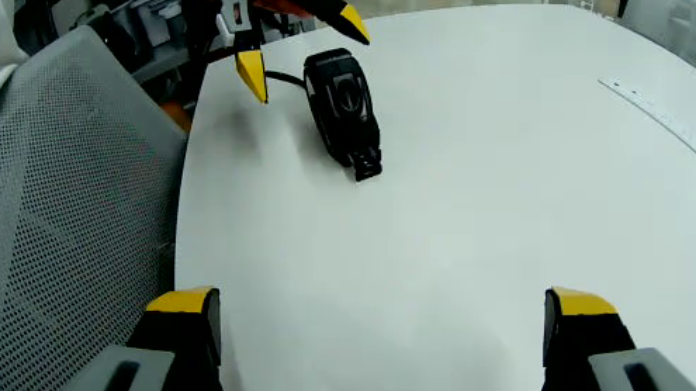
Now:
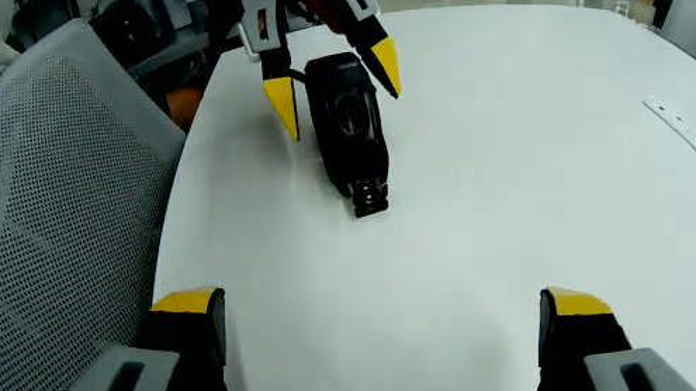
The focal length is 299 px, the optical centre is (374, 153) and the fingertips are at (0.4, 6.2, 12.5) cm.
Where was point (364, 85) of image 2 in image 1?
[357, 72]
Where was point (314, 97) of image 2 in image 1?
[315, 86]
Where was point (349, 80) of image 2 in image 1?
[344, 68]
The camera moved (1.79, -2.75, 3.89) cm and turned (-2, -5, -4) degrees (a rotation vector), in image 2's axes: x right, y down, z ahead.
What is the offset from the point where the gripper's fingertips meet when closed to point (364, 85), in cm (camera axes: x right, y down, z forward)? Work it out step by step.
Match in image 1: (357, 72)
Lens distortion: small
Without the rotation = (357, 72) rotated by (2, 5, 4) degrees = (389, 61)
Parallax in x = 389 - 364 = 25 px
Pixels from centre = 389 - 374 = 15 px
Depth = (focal length * move right - pixels from centre * move ahead) / parallax = (299 * 1.79 - 15 * 3.89) / 25 = (535.21 - 58.35) / 25 = 476.86 / 25 = 19.1 cm
Right of the camera = (x - centre x) * depth / focal length = (364 - 374) * 19.1 / 299 = -0.6 cm
Down from the camera = (y - centre y) * depth / focal length = (85 - 153) * 19.1 / 299 = -4.3 cm
From the fingertips = (right, down, depth) - fingertips = (-0.6, -4.3, 19.1) - (0.4, 6.2, 12.5) = (-1.0, -10.5, 6.6) cm
Is that point where the fingertips would close? no
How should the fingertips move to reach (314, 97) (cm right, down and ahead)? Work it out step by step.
Match in image 1: (315, 86)
Lens distortion: small
Without the rotation = (315, 86) rotated by (2, 5, 4) degrees = (346, 73)
Parallax in x = 346 - 314 = 32 px
Pixels from centre = 346 - 374 = -28 px
Depth = (focal length * move right - pixels from centre * move ahead) / parallax = (299 * 1.79 - (-28) * 3.89) / 32 = (535.21 - (-108.92)) / 32 = 644.13 / 32 = 20.1 cm
Right of the camera = (x - centre x) * depth / focal length = (314 - 374) * 20.1 / 299 = -4.0 cm
Down from the camera = (y - centre y) * depth / focal length = (97 - 153) * 20.1 / 299 = -3.8 cm
From the fingertips = (right, down, depth) - fingertips = (-4.0, -3.8, 20.1) - (0.4, 6.2, 12.5) = (-4.4, -10.0, 7.6) cm
Is that point where the fingertips would close? no
